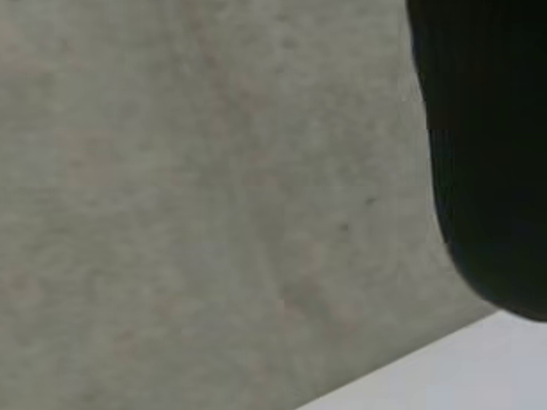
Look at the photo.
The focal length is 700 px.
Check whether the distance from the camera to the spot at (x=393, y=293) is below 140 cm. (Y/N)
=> Y
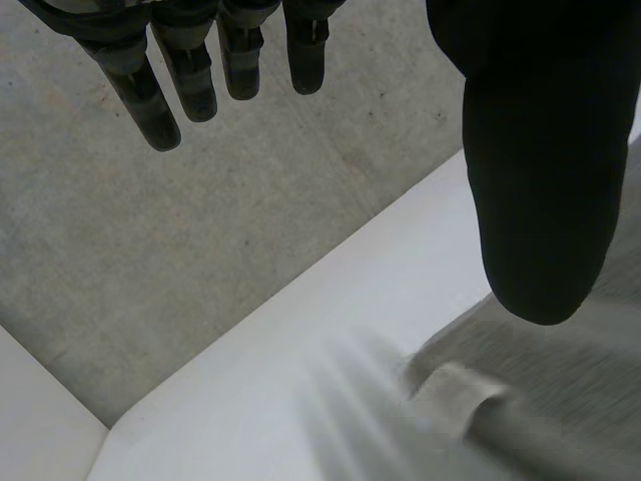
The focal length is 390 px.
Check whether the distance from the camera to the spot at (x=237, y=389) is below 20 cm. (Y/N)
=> N
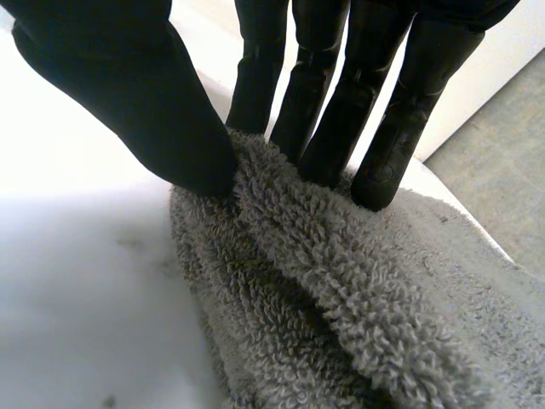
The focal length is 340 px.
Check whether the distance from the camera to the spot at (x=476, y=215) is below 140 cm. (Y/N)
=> Y
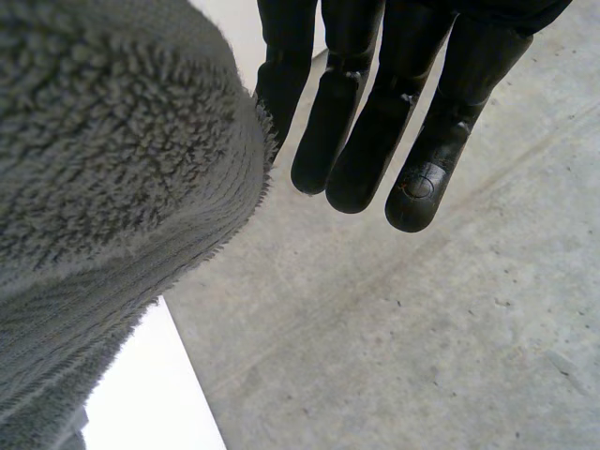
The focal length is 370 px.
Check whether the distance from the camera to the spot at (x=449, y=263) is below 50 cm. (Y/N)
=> N
